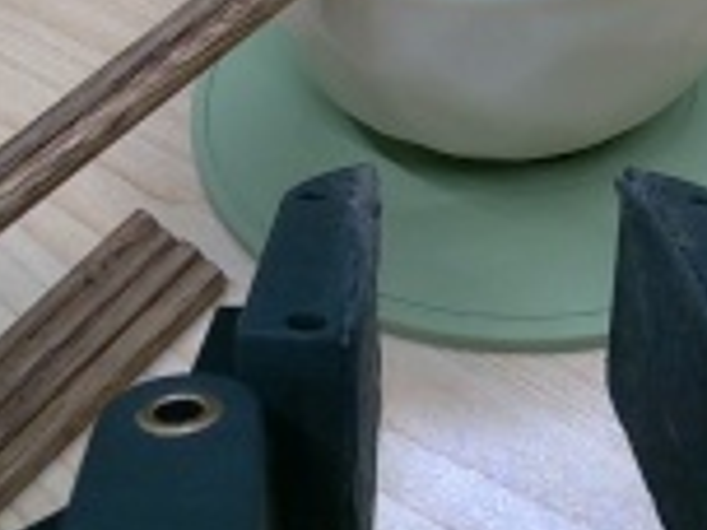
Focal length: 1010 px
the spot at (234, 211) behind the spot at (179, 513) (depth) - 16.6 cm
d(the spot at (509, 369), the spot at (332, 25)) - 7.4 cm
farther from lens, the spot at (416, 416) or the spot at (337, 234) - the spot at (416, 416)
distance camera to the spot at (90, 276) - 21.6 cm
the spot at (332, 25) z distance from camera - 18.4 cm
